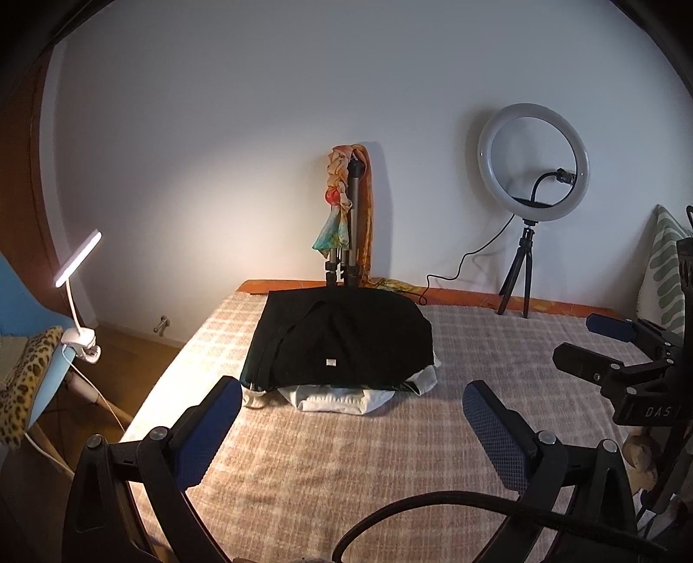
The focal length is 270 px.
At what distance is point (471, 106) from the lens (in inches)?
15.70

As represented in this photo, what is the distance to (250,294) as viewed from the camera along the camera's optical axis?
62.5 cm

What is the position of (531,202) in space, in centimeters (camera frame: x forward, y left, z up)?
(42.6, -37.0, 19.9)

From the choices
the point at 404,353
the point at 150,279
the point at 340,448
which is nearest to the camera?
the point at 340,448

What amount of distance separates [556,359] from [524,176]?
516 mm

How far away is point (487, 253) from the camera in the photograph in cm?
56.8

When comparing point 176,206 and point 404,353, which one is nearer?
point 404,353

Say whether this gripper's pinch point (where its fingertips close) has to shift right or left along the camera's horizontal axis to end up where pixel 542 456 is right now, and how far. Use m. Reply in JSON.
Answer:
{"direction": "right", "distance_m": 0.056}

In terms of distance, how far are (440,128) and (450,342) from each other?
0.430 meters

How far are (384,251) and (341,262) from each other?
10.6 centimetres

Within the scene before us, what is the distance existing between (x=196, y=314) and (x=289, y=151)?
65.0 centimetres

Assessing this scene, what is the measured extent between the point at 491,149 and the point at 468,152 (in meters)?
0.052

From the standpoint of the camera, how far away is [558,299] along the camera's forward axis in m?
0.587

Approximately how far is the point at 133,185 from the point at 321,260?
2.350 ft

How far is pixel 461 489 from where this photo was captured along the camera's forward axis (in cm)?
23.5

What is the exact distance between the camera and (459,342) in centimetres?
45.8

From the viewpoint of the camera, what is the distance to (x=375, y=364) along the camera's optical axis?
350 millimetres

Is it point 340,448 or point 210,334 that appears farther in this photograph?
point 210,334

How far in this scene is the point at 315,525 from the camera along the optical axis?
208mm

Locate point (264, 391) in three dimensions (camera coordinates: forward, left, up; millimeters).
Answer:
(341, 118, -126)

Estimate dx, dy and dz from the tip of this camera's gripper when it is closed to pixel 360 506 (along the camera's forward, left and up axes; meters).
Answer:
(0.098, -0.011, -0.192)

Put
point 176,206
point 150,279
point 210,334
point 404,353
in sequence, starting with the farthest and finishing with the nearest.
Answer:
point 150,279
point 176,206
point 210,334
point 404,353

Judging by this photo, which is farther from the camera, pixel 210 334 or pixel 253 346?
pixel 210 334

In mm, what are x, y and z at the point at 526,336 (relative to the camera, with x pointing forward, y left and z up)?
(464, -366, -76)

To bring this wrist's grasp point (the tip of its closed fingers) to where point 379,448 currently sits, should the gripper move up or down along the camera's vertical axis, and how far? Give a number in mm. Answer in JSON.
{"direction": "down", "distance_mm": 149}

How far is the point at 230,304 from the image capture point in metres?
0.582

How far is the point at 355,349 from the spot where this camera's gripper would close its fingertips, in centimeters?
23.9
